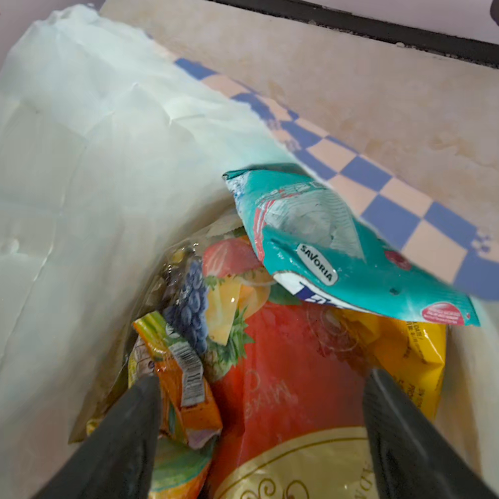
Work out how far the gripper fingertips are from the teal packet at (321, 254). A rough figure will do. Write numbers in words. Eight centimetres.
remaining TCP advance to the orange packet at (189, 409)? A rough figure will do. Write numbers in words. Six centimetres.
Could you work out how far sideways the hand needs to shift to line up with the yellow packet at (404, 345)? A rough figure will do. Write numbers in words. Right nine centimetres.
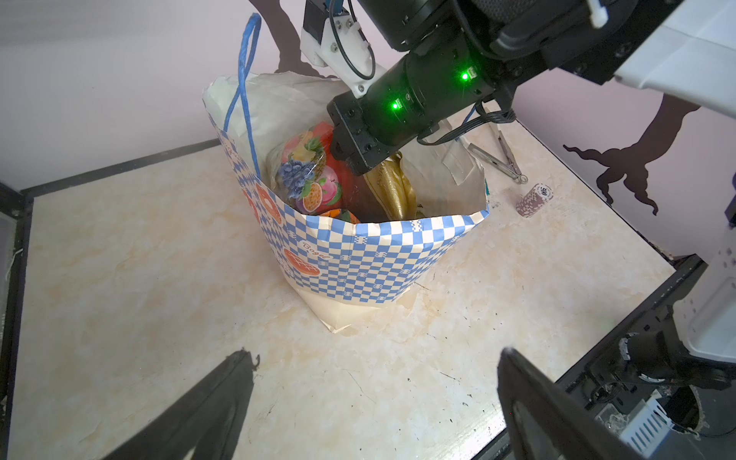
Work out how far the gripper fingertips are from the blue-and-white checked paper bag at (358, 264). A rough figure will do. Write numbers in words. Sixteen centimetres.
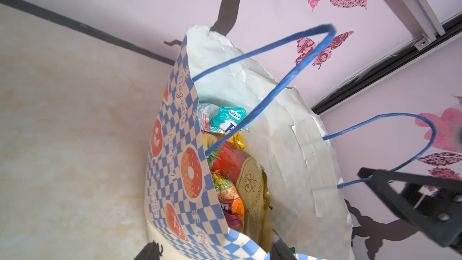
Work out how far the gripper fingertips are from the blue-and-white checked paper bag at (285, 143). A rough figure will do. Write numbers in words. Twenty-nine centimetres.
